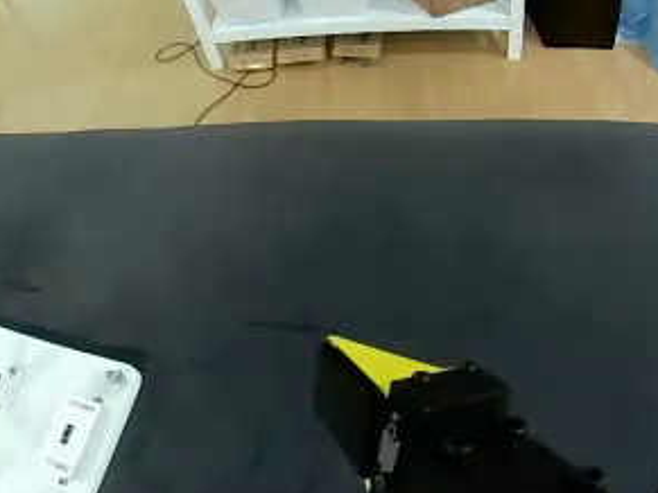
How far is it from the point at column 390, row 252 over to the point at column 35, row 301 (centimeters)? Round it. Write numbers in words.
twenty-seven centimetres
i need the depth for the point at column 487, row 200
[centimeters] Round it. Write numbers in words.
thirty-two centimetres
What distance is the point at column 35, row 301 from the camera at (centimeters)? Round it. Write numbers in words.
thirty-two centimetres
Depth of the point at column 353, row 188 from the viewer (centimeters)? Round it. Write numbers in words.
thirty-five centimetres
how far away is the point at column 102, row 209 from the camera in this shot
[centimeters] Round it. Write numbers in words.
thirty-seven centimetres
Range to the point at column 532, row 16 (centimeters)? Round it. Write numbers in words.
one hundred forty-nine centimetres
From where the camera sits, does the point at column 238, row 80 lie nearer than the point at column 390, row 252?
nope
